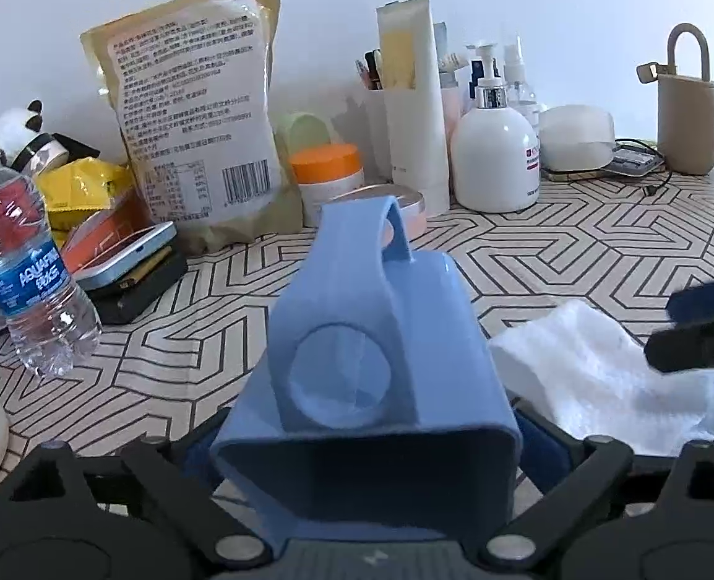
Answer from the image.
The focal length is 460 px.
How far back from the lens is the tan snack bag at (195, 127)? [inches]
13.5 in
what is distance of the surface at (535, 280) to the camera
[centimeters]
27.0 cm
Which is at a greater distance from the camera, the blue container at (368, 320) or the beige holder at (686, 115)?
The beige holder
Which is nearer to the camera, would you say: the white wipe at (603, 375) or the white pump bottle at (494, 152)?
The white wipe
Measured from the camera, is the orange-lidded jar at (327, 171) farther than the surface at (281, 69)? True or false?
False
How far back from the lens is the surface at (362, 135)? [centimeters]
49.1 cm
